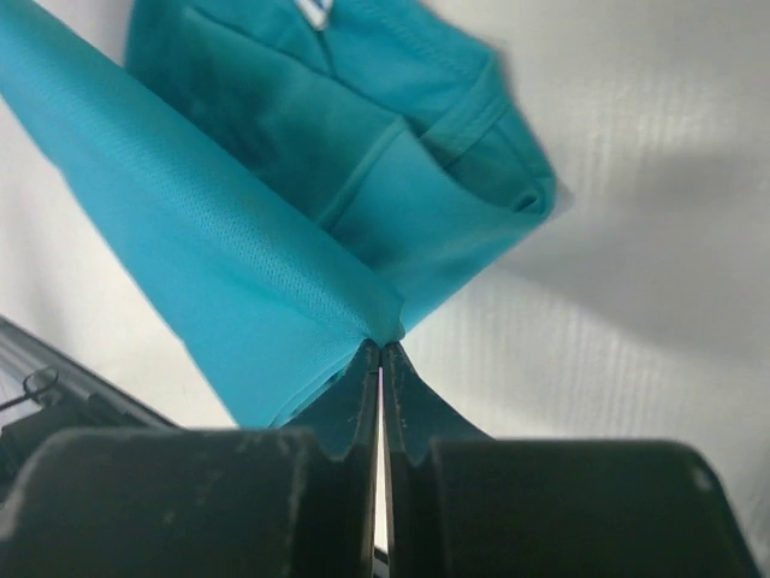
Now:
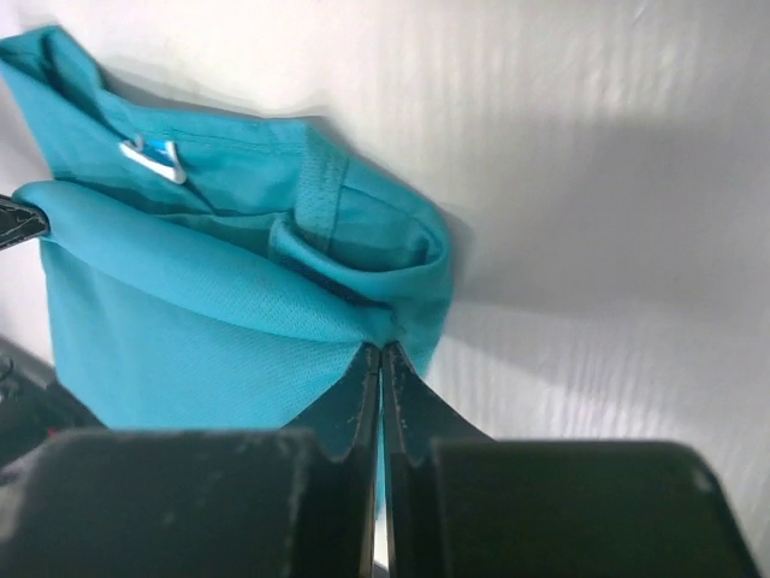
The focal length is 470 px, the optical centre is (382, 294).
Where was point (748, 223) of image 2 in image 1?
[700, 236]
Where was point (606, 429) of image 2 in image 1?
[602, 407]
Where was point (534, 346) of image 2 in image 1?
[545, 337]
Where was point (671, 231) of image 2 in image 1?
[647, 243]
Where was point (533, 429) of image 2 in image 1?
[542, 411]
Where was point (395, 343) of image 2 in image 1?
on the gripper
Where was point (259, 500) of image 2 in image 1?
on the gripper
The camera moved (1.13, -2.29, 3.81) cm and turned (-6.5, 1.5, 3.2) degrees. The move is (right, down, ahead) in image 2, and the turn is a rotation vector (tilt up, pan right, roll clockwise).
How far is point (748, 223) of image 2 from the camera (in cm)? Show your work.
Same point in image 1: (700, 236)
Lens distortion: too large to triangulate
Depth by eye ≈ 9.8 cm
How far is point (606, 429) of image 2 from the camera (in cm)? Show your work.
Same point in image 1: (602, 407)
Lens distortion: small
Without the rotation = (602, 407) rotated by (6.5, -1.5, -3.2) degrees = (588, 339)
Parallax in y = 339 − 429 = -90 px
Pixels from centre = 339 − 294 = 45 px
Depth = (focal length × move down − pixels from centre × move ahead) ÷ parallax = (470 × (-2.29) − 45 × 3.81) ÷ (-90) = (-1076.3 − 171.45) ÷ (-90) = -1247.75 ÷ (-90) = 13.9 cm
